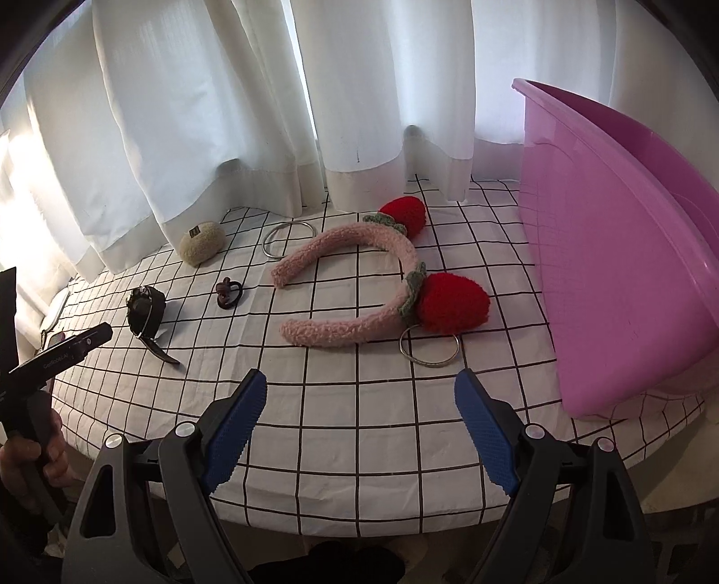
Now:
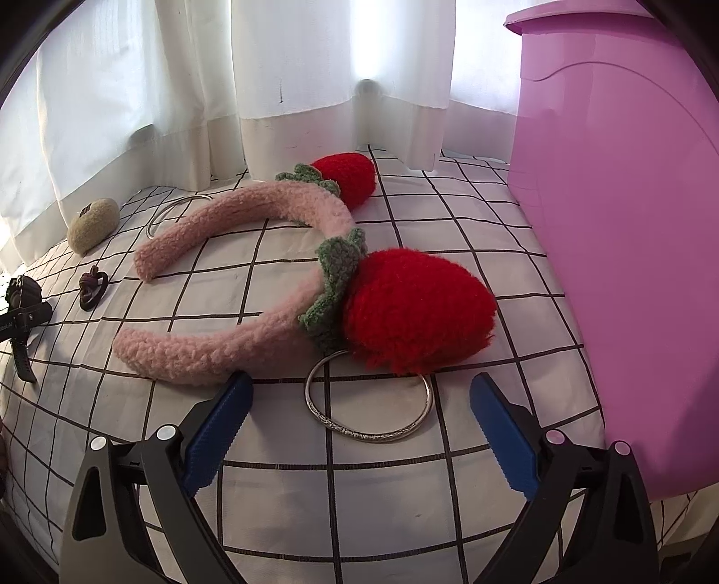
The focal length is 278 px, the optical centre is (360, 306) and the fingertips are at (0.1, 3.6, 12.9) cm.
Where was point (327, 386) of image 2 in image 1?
[409, 341]
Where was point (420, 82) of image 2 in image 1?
[452, 140]
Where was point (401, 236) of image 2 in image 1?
[443, 257]
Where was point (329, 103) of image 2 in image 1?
[390, 159]
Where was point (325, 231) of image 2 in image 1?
[401, 258]
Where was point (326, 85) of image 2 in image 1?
[387, 146]
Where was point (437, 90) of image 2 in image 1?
[464, 146]
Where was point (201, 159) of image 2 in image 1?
[295, 195]
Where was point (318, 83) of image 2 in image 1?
[382, 146]
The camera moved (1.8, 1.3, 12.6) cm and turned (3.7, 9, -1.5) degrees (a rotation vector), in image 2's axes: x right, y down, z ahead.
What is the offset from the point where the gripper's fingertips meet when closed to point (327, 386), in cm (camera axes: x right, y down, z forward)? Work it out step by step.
In image 1: (409, 341)
Lens distortion: small
With the camera's turn undone = (409, 341) rotated by (-3.7, -9, 1.5) degrees = (364, 359)
Disparity in x = 364 - 327 = 37 px
Pixels from centre = 364 - 360 = 4 px
Depth = (focal length × move right - pixels from centre × move ahead) / disparity = (278 × 1.8 - 4 × 12.6) / 37 = (500.4 - 50.4) / 37 = 450 / 37 = 12.2 cm
Right of the camera = (x - centre x) × depth / focal length = (327 - 360) × 12.2 / 278 = -1.4 cm
Down from the camera = (y - centre y) × depth / focal length = (386 - 306) × 12.2 / 278 = 3.5 cm
Offset = (right, down, depth) - fingertips = (-1.4, 3.5, 12.2) - (0.1, 3.6, 12.9) = (-1.5, -0.1, -0.7) cm
Between the fingers? yes
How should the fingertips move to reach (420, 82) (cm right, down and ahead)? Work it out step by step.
In image 1: (452, 140)
Lens distortion: too large to triangulate
Depth ≈ 17.5 cm
Right of the camera ≈ 5.1 cm
Down from the camera ≈ -19.1 cm
Offset = (right, down, depth) - fingertips = (5.1, -19.1, 17.5) - (0.1, 3.6, 12.9) = (5.0, -22.7, 4.6) cm
Between the fingers? no
